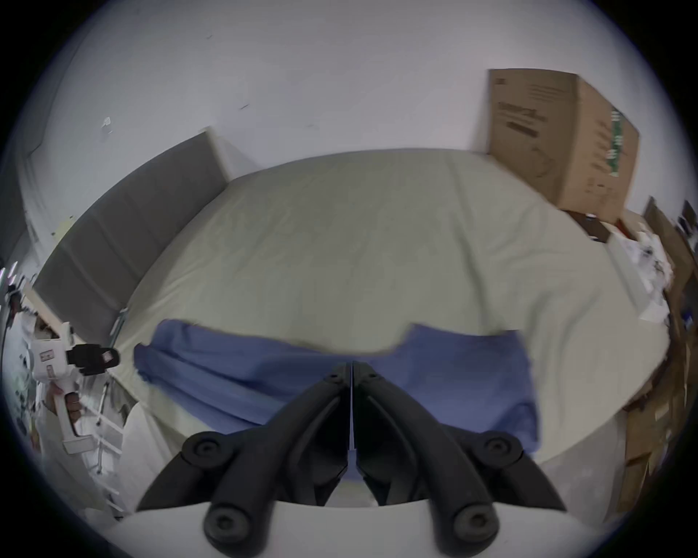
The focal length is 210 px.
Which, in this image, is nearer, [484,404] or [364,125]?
[484,404]

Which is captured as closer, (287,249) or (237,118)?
(287,249)

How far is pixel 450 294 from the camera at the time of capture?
0.34 m

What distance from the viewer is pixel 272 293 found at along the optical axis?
1.328 feet

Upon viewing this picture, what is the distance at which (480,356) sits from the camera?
0.24 meters

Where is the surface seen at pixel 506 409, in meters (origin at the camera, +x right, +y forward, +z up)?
(0.208, 0.184, -0.172)

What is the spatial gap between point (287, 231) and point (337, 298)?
303 millimetres

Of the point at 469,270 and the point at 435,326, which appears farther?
the point at 469,270

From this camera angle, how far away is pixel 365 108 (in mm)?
773

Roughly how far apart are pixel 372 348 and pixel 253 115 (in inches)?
49.43

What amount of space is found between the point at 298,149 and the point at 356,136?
320 millimetres

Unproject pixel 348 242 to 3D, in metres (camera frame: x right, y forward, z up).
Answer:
(-0.002, 0.490, 0.088)

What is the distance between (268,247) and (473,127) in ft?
3.64

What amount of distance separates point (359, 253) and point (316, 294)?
5.48 inches

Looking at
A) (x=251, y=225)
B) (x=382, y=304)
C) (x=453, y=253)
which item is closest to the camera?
(x=382, y=304)

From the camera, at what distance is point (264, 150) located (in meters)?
0.97

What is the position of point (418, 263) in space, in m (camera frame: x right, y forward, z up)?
(0.143, 0.407, 0.033)

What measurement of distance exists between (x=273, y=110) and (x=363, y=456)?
4.200ft

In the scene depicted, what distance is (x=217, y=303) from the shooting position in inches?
16.01

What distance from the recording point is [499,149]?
0.75 meters

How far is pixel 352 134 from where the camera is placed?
87.9 cm

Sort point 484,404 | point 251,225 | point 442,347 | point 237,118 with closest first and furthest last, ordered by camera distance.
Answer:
point 484,404, point 442,347, point 251,225, point 237,118

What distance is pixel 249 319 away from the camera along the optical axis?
36.4cm
